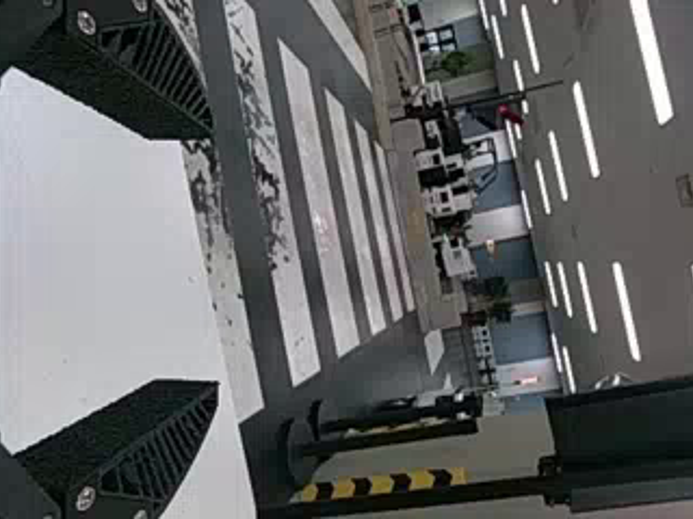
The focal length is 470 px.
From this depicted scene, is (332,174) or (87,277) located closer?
(87,277)

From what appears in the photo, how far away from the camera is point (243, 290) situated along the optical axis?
2188mm

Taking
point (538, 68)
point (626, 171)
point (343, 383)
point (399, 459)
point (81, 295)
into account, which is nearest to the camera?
point (81, 295)

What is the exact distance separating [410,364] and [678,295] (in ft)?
9.23

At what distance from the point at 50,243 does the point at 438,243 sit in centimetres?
903.4

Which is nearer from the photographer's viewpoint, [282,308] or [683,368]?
[282,308]

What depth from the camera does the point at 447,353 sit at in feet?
29.39

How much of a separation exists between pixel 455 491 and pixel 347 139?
379.8 centimetres

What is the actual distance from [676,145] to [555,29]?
12.528 feet

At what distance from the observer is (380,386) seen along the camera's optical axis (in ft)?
13.04

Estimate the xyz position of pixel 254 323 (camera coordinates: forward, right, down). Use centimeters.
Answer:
(221.5, -41.8, 29.5)

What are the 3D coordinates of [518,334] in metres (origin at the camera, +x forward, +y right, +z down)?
(12.229, 4.614, 2.006)

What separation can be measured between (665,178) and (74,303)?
4.54 meters

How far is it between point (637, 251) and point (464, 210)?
546.5 cm

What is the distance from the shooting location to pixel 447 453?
240.4 cm

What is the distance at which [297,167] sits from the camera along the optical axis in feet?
10.35

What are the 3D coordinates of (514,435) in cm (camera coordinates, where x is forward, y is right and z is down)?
(241.8, 89.0, 93.7)

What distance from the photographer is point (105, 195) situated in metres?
0.46

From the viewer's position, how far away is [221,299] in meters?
2.01

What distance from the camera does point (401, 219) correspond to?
673.9 centimetres

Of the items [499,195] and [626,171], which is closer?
[626,171]

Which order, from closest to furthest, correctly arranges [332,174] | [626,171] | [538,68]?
[332,174] < [626,171] < [538,68]

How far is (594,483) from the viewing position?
1195 mm
